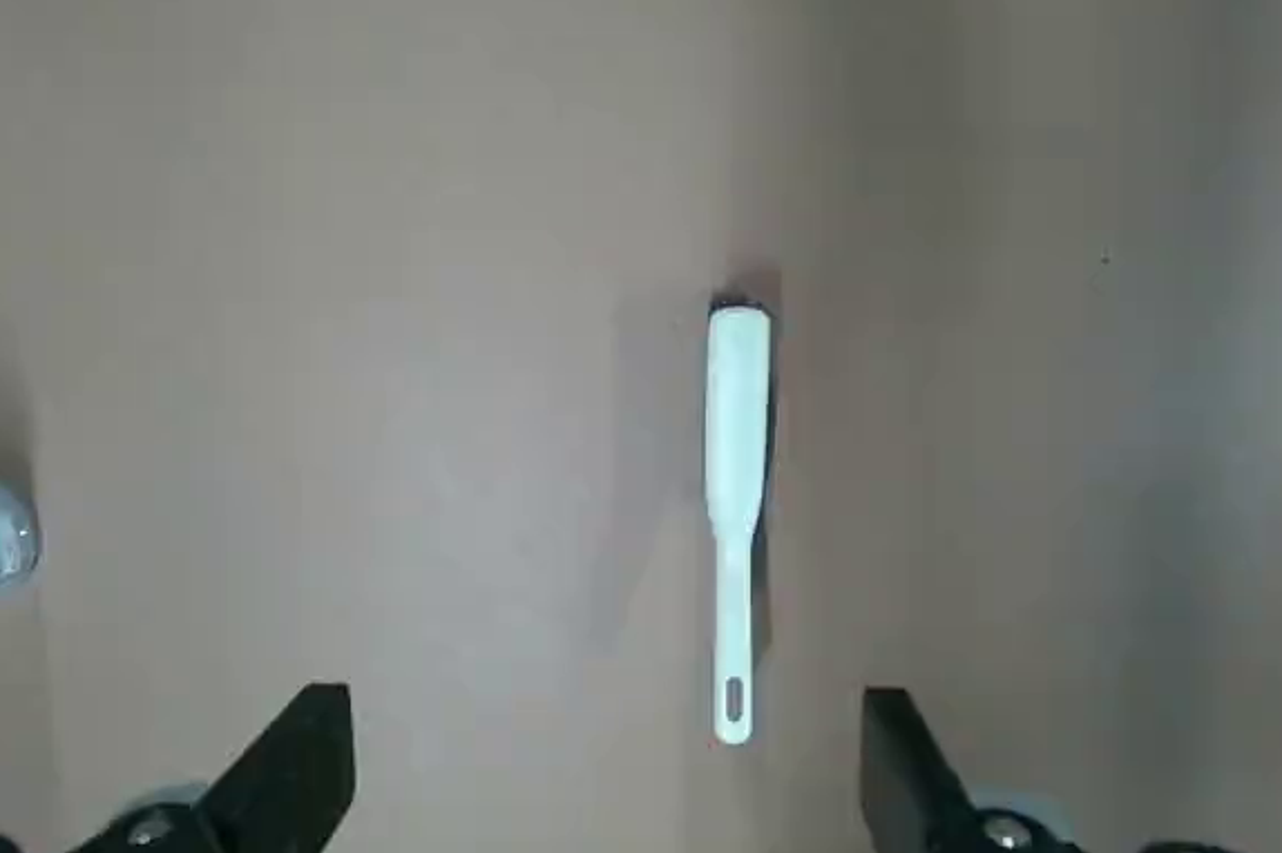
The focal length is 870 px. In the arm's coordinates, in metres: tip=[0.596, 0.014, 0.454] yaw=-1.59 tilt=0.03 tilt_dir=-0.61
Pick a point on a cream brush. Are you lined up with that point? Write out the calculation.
Cream brush: pixel (738, 454)
Where the gripper would land: (646, 427)
Offset right in the picture ≈ 0.058 m
Offset up in the picture ≈ -0.011 m
Picture right, in the arm's axes = (cos(yaw), sin(yaw)) = (cos(-1.59), sin(-1.59)) = (-0.019, -1.000)
Picture up, in the arm's axes = (-sin(yaw), cos(yaw)) = (1.000, -0.019)
Move = offset right × picture right + offset up × picture up = 0.058 × (-0.019, -1.000) + (-0.011) × (1.000, -0.019) = (-0.012, -0.058) m
Target = tip + move = (0.596, 0.014) + (-0.012, -0.058) = (0.584, -0.044) m
Length of the move = √((-0.012)² + (-0.058)²) = 0.059 m
Lined up (within 0.02 m)? 0.059 ≥ 0.02, so no
